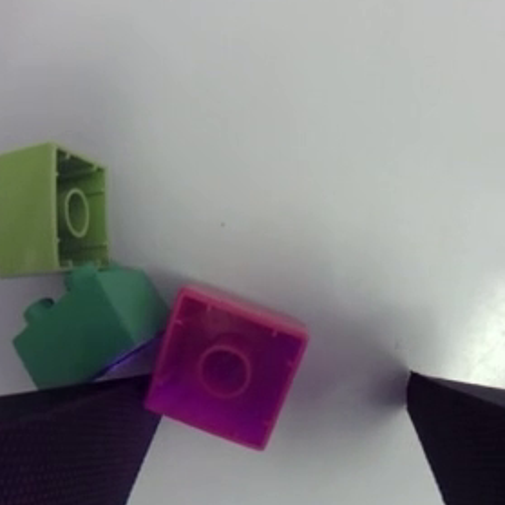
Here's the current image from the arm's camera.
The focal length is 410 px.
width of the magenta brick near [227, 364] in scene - 32 millimetres.
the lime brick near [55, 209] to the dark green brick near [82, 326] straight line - 28 millimetres.
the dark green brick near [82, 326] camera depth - 83 millimetres.
